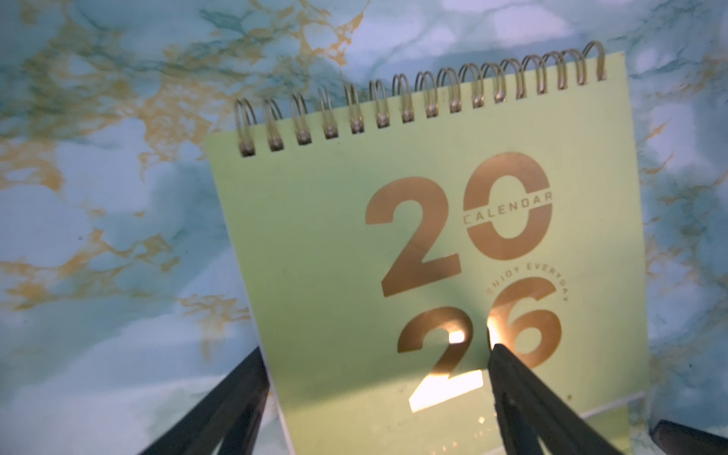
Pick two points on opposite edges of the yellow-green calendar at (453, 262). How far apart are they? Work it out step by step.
Physical size ≈ 17.1 cm
Endpoints: (248, 293), (642, 234)
Apparent size = sqrt((642 - 248)^2 + (293 - 234)^2) = 398 px
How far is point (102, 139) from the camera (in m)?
0.082
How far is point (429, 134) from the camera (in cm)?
9.1
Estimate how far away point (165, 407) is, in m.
0.094
